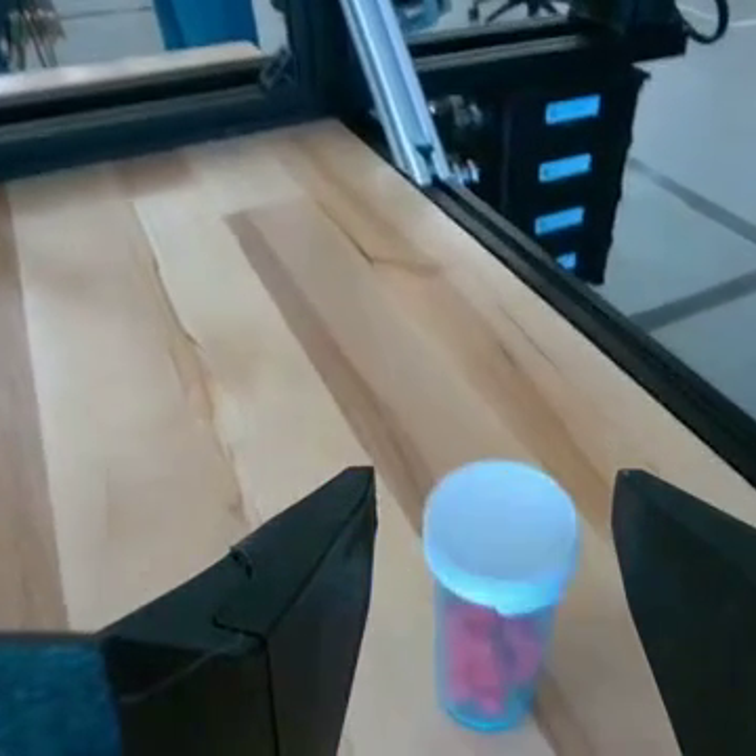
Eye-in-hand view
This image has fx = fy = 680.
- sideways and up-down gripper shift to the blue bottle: Left 0.3 centimeters and down 1.4 centimeters
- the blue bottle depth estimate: 11.0 centimeters
